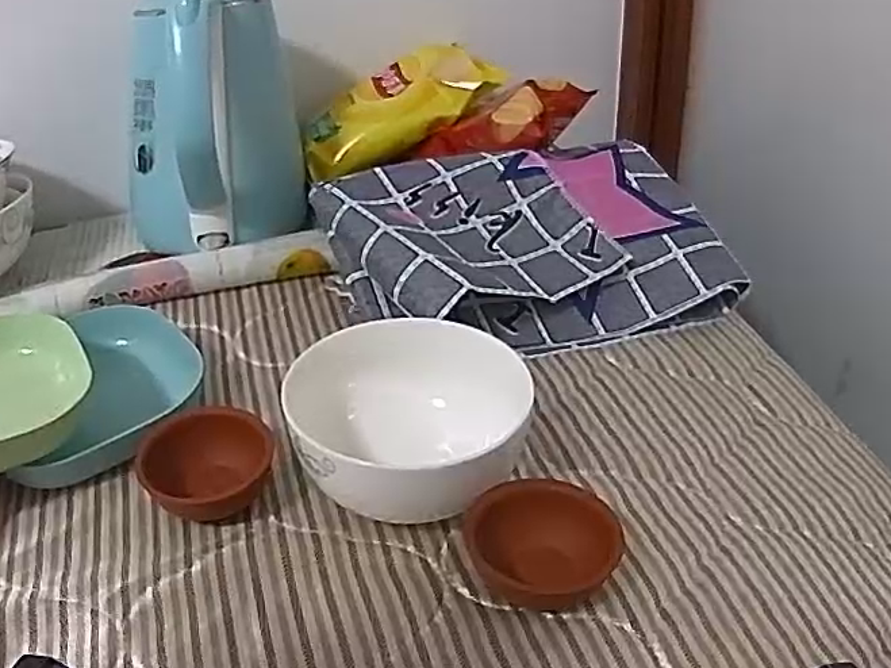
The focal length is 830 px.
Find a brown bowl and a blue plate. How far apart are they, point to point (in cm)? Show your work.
Brown bowl: pixel (545, 545), depth: about 38.8 cm
Blue plate: pixel (148, 368), depth: about 50.3 cm
Offset in the image plane: about 25.2 cm
Depth offset = 50.3 - 38.8 = 11.5 cm
Distance = sqrt(offset in the image plane^2 + depth offset^2) = sqrt(25.2^2 + 11.5^2) = 27.7 cm
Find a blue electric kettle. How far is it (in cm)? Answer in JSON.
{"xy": [215, 137], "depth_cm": 52.1}
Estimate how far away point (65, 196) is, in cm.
70.0
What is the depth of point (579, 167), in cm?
60.7
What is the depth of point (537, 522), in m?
0.390
